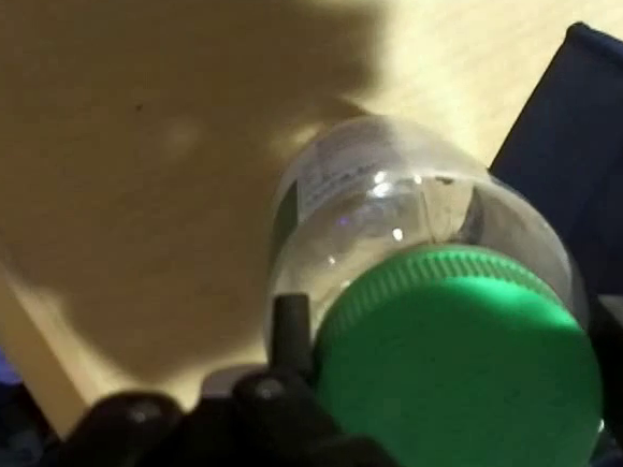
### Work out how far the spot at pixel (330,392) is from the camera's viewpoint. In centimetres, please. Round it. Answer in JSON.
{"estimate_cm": 15}

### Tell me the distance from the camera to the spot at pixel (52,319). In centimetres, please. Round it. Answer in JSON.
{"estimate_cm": 49}

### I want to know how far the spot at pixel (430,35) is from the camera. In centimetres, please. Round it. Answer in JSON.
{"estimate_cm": 40}

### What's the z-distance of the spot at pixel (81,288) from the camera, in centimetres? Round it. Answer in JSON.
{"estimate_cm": 48}

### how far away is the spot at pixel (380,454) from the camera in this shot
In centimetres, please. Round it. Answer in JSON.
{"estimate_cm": 10}

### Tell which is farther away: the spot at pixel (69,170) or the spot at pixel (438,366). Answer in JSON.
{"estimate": "spot at pixel (69,170)"}

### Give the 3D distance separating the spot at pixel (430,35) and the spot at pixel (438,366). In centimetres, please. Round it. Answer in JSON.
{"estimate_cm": 28}

